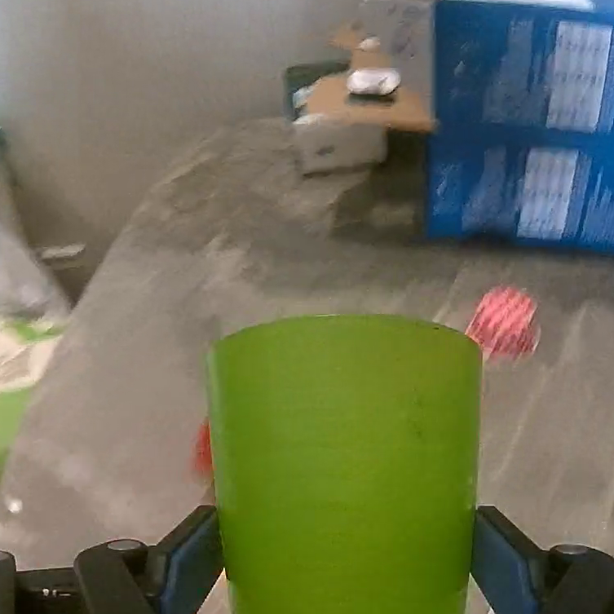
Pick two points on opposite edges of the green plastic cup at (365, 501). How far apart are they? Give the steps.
Real size: about 5.3 cm
Endpoints: (218, 501), (474, 501)
Apparent size = 474 - 218 = 256 px
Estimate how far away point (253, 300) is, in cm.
45.4
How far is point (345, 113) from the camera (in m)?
0.406
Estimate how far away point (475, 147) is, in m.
0.409
